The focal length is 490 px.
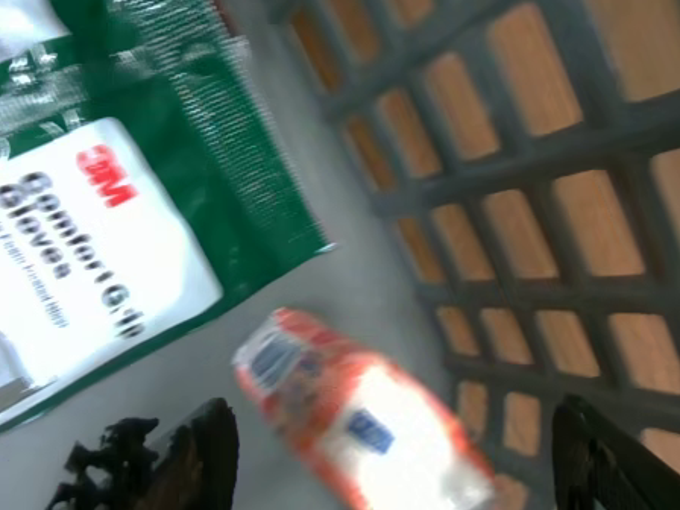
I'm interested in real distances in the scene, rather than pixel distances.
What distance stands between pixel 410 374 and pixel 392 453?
8.3cm

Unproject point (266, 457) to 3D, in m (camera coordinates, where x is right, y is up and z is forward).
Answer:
(-0.024, -0.067, 0.166)

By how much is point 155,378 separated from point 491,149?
0.118 m

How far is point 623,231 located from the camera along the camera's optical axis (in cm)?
9.2

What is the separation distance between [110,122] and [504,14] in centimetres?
10.4

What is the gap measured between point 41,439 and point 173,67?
0.361 ft

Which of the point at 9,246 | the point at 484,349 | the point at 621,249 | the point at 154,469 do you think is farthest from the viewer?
the point at 484,349

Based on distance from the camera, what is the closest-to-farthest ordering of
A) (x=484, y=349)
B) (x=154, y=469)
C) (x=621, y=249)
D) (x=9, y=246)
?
(x=154, y=469) → (x=621, y=249) → (x=9, y=246) → (x=484, y=349)

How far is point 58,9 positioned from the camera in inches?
5.16

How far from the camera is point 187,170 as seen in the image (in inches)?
5.85

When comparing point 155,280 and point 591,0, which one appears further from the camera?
point 155,280

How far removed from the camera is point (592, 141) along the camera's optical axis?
0.289 feet

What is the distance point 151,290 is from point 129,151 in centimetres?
3.9

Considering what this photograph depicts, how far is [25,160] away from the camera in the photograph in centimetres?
13.2

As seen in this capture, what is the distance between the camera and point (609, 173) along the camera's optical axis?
89 mm

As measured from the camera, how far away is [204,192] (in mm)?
152

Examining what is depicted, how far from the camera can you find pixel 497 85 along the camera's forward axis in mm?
100

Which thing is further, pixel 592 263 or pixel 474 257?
pixel 474 257

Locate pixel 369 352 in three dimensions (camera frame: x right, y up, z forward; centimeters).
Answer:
(0.7, -2.1, 10.6)

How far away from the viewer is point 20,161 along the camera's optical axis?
0.433 feet

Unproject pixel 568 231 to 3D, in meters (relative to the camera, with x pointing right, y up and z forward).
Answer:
(0.051, 0.005, 0.105)

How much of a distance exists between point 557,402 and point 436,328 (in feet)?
0.167
